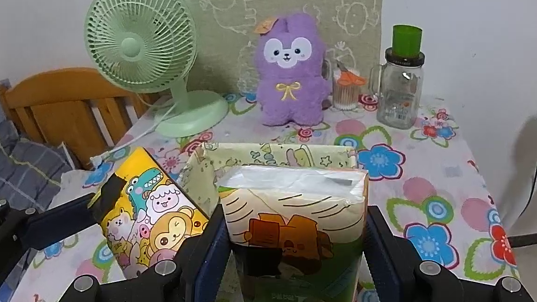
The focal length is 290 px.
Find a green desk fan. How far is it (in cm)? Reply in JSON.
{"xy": [146, 53], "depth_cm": 39.9}
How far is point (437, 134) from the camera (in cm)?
49.9
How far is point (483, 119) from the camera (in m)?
0.629
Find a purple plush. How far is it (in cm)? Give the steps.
Position in the image: (291, 76)
Edges: (257, 71), (322, 68)
Apparent span = sqrt((322 - 257)^2 + (71 - 68)^2) = 65 px
Physical span ≈ 12.3 cm
Depth = focal length * physical span / apparent span = 290 * 12.3 / 65 = 54.9 cm
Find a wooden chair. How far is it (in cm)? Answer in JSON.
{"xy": [57, 108], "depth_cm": 73.9}
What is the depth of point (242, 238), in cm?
10.1
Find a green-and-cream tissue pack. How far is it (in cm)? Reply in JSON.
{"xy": [293, 239], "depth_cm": 9.7}
